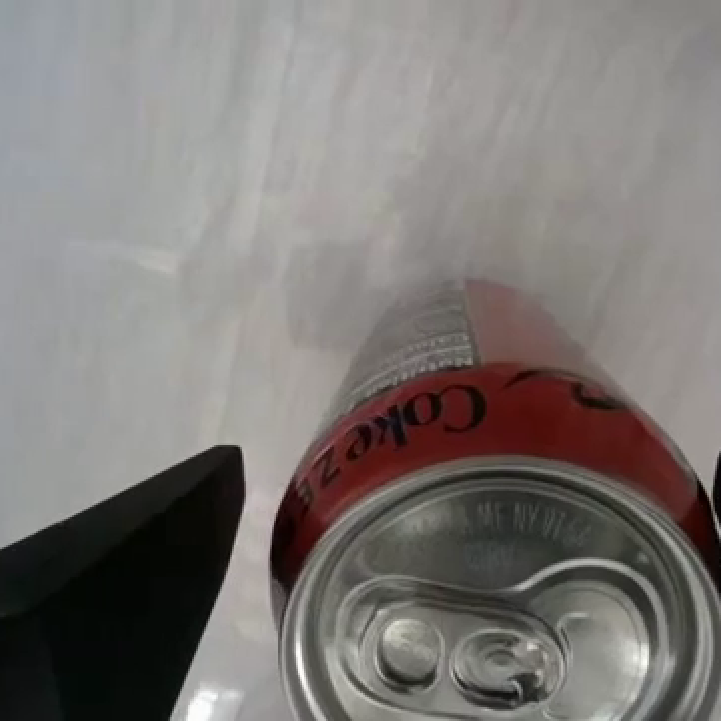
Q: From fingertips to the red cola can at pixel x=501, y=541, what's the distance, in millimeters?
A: I estimate 28 millimeters.
